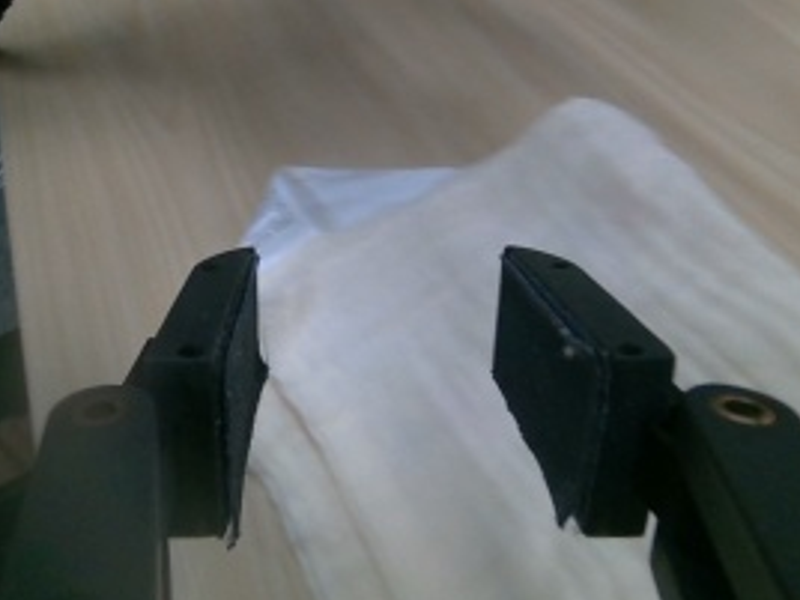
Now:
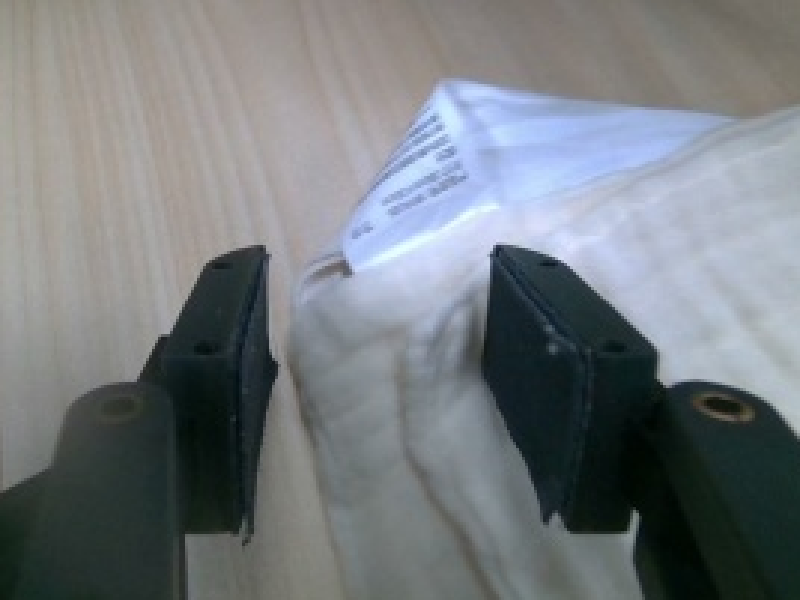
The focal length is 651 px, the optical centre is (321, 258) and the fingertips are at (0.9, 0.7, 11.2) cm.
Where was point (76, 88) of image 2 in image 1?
[65, 195]
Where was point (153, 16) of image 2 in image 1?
[114, 149]
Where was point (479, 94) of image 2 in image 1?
[307, 172]
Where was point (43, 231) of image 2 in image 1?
[53, 294]
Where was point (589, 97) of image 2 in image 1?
[379, 166]
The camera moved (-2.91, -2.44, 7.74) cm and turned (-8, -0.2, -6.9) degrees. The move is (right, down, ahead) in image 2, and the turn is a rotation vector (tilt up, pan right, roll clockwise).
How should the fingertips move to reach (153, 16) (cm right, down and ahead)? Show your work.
Same point in image 1: (114, 149)
Lens distortion: small
Corrected for the turn = (114, 149) rotated by (8, 0.2, 6.9) degrees = (130, 28)
Disparity in x = 130 - 153 = -23 px
Pixels from centre = 130 - 321 = -191 px
Depth = (focal length * move right - pixels from centre * move ahead) / disparity = (651 * (-2.91) - (-191) * 7.74) / (-23) = (-1894.41 - (-1478.34)) / (-23) = -416.07 / (-23) = 18.1 cm
Right of the camera = (x - centre x) * depth / focal length = (153 - 321) * 18.1 / 651 = -4.7 cm
Down from the camera = (y - centre y) * depth / focal length = (16 - 258) * 18.1 / 651 = -6.7 cm
Offset = (right, down, depth) - fingertips = (-4.7, -6.7, 18.1) - (0.9, 0.7, 11.2) = (-5.6, -7.4, 6.9) cm
Between the fingers? no
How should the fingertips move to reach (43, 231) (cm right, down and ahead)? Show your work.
Same point in image 1: (53, 294)
Lens distortion: small
Corrected for the turn = (53, 294) rotated by (8, 0.2, 6.9) degrees = (57, 171)
Disparity in y = 171 - 231 = -60 px
Pixels from centre = 171 - 258 = -87 px
Depth = (focal length * move down - pixels from centre * move ahead) / disparity = (651 * (-2.44) - (-87) * 7.74) / (-60) = (-1588.44 - (-673.38)) / (-60) = -915.06 / (-60) = 15.3 cm
Right of the camera = (x - centre x) * depth / focal length = (43 - 321) * 15.3 / 651 = -6.5 cm
Down from the camera = (y - centre y) * depth / focal length = (231 - 258) * 15.3 / 651 = -0.6 cm
Offset = (right, down, depth) - fingertips = (-6.5, -0.6, 15.3) - (0.9, 0.7, 11.2) = (-7.4, -1.3, 4.1) cm
Between the fingers? no
